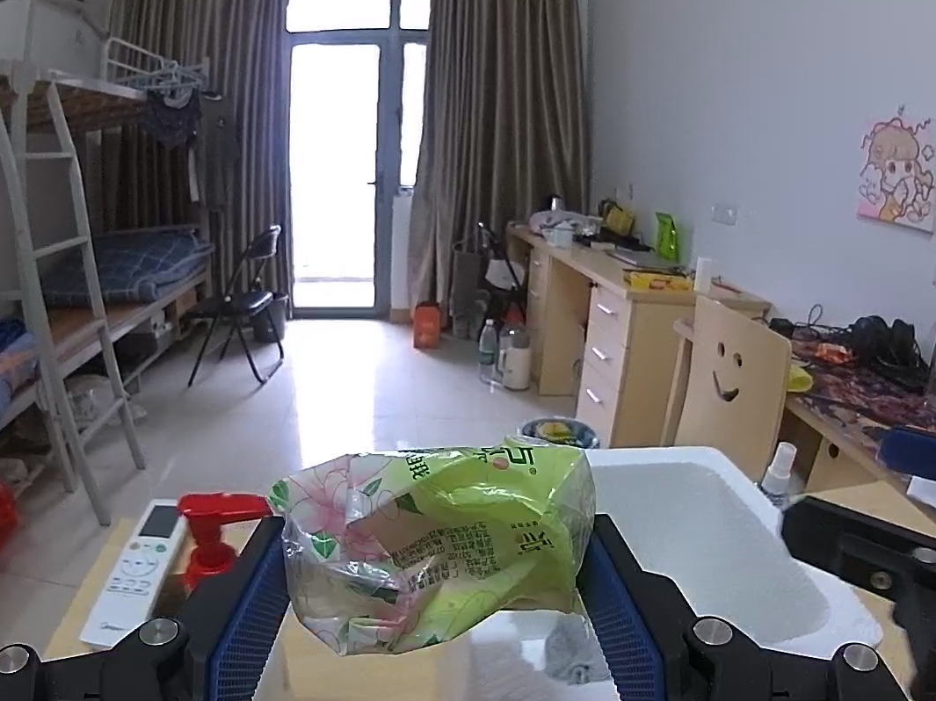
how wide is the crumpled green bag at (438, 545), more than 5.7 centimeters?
No

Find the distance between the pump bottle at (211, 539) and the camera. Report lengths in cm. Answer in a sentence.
Relative to the camera, the pump bottle at (211, 539) sits at a depth of 18 centimeters.

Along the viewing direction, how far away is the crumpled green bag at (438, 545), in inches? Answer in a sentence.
The distance from the camera to the crumpled green bag at (438, 545) is 4 inches.

